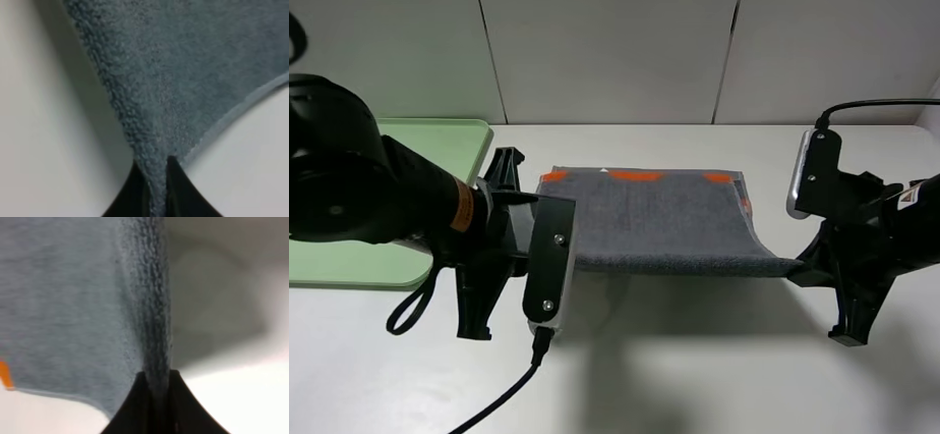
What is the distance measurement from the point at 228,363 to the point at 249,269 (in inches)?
2.38

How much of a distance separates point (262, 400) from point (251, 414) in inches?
0.47

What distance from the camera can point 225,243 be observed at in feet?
0.552

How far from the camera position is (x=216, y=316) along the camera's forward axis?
0.179 meters

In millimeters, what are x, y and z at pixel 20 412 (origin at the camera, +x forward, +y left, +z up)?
(332, 147, -106)

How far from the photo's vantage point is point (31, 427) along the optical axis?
12.76 inches

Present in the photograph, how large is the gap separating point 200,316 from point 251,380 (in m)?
0.051

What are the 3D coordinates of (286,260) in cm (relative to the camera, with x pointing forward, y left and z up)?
(15.3, -7.9, 3.5)

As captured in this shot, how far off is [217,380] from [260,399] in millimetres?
28

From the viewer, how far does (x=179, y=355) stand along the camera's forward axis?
7.78 inches

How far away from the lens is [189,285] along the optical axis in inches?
7.28

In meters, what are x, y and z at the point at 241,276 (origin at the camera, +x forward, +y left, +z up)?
(0.167, -0.058, 0.028)

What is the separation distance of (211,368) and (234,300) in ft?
0.158

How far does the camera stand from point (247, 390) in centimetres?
17.5

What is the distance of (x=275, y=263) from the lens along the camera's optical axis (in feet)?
0.513

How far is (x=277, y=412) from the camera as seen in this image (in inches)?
6.61

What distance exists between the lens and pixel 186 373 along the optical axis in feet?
0.644
